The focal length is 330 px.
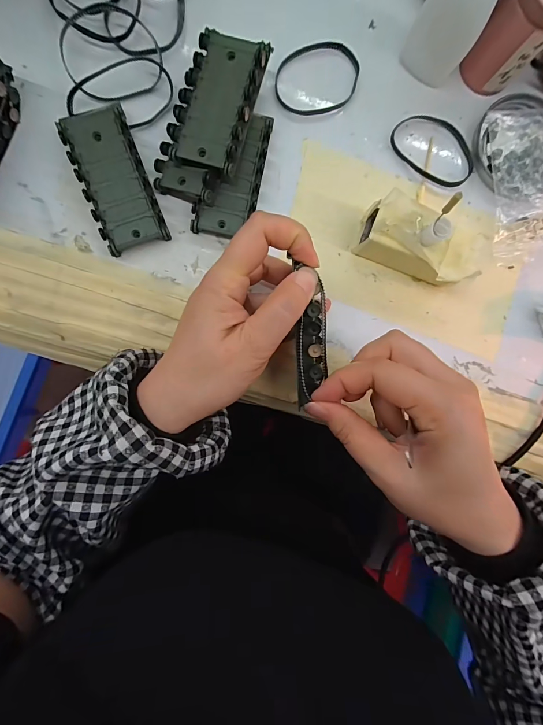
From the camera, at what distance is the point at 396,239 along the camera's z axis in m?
0.226

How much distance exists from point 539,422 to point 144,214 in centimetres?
34.3

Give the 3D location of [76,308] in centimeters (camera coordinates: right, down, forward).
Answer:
(-13.4, -3.7, 22.7)

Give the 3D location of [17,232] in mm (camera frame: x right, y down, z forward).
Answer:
(-177, -91, 231)

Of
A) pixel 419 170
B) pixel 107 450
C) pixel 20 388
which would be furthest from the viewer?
pixel 20 388

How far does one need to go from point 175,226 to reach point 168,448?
0.526 feet

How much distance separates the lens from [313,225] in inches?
9.94

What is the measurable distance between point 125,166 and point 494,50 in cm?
27.8

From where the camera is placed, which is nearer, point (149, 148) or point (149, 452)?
point (149, 452)

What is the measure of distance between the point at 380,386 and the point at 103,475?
0.547 feet

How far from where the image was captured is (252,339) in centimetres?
17.3

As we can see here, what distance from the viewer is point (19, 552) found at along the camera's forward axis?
21.0 centimetres

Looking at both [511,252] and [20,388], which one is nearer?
[511,252]

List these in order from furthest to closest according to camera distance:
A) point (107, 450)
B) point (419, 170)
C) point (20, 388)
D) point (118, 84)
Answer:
point (20, 388) > point (419, 170) > point (118, 84) > point (107, 450)

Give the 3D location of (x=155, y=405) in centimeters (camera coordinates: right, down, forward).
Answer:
(-6.4, 2.4, 18.2)

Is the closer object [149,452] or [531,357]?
[149,452]

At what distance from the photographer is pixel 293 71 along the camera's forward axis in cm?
24.9

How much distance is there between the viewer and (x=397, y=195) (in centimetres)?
21.7

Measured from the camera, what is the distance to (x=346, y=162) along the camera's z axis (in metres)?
0.257

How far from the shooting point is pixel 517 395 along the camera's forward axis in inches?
10.78

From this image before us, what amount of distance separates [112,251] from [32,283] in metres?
0.058

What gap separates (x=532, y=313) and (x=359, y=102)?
21.8 centimetres

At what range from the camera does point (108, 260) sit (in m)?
0.236
